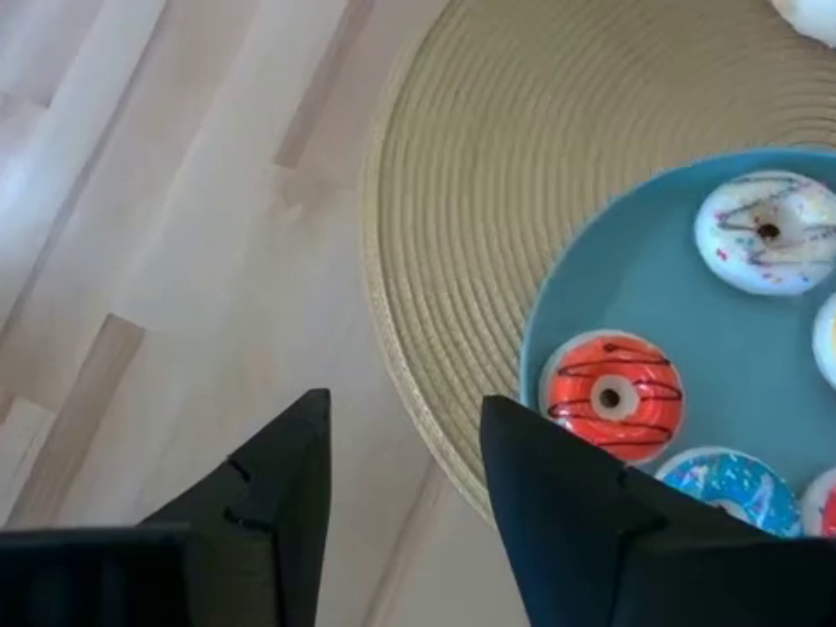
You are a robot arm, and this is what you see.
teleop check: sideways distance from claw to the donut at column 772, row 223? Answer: right 0.141m
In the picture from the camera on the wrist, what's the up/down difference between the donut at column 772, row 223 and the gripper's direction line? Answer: up 0.018m
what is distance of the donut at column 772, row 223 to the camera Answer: 0.207m
